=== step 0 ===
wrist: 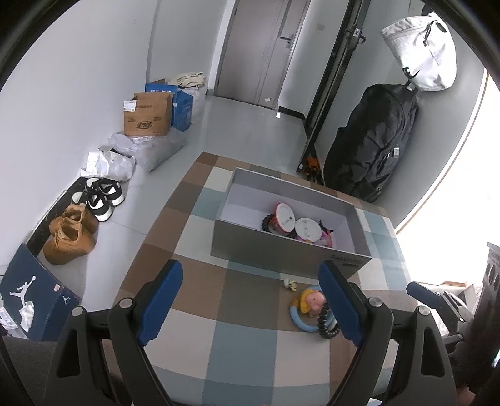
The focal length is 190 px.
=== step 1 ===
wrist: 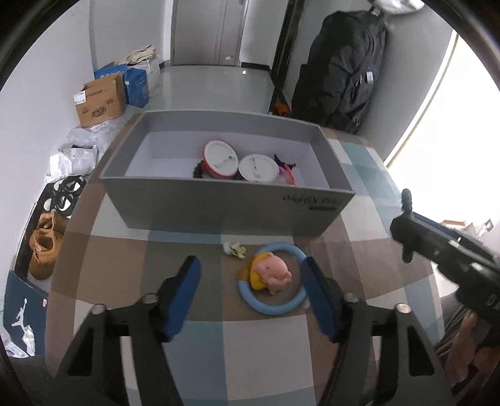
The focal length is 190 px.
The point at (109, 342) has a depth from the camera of 46 mm.
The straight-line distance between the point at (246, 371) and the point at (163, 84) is 1951 mm.
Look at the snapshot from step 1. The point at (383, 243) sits 180 mm from the camera.
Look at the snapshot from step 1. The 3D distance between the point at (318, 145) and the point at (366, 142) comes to 220 mm.
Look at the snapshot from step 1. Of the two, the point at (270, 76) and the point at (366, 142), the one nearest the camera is the point at (366, 142).
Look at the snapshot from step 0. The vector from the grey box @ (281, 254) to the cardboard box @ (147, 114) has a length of 1033 mm.
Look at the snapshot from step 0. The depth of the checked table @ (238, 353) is 146 mm.
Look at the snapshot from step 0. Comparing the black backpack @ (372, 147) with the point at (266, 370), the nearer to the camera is the point at (266, 370).
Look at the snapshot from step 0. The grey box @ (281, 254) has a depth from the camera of 196 mm.
